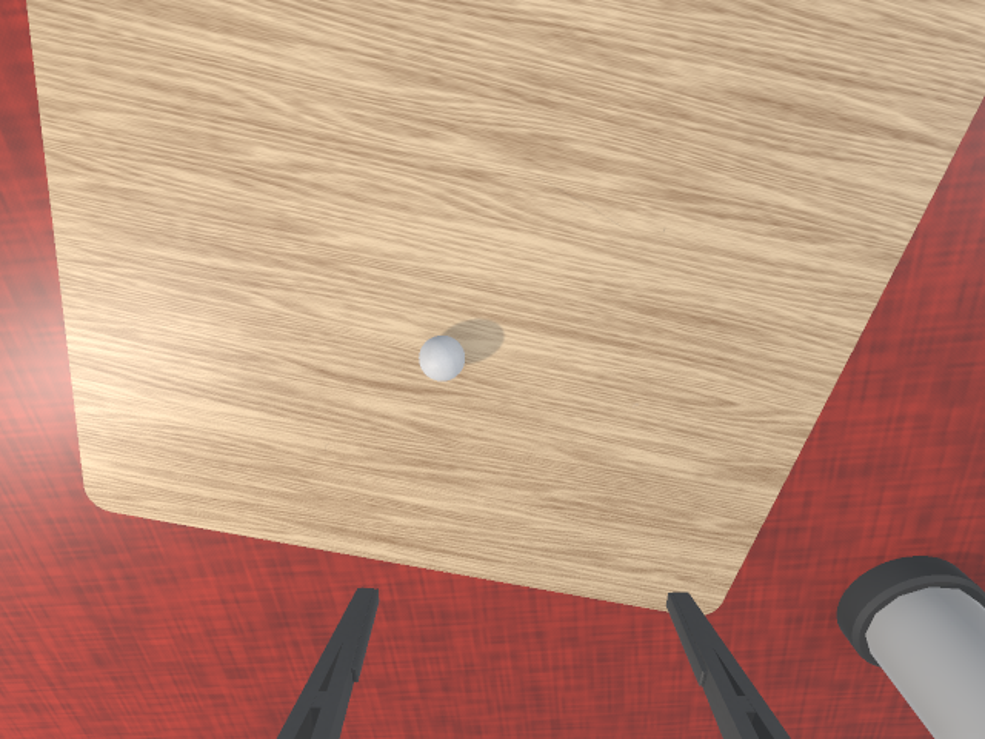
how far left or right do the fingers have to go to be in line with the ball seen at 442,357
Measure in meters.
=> The sideways correction needed to align the end effector with the ball seen at 442,357 is 0.034 meters to the left.
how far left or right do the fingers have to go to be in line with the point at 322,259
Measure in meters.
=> The sideways correction needed to align the end effector with the point at 322,259 is 0.101 meters to the left.
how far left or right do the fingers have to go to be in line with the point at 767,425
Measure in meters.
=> The sideways correction needed to align the end effector with the point at 767,425 is 0.164 meters to the right.
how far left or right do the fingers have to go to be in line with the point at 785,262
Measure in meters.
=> The sideways correction needed to align the end effector with the point at 785,262 is 0.153 meters to the right.
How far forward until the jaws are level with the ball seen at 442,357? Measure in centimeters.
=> Looking down the gripper's axis, the fingertips are behind the ball seen at 442,357 by 16.2 centimeters.
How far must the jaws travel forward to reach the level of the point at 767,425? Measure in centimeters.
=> Ignoring sideways offset, the point at 767,425 is ahead of the fingertips along the approach axis by 18.3 centimeters.
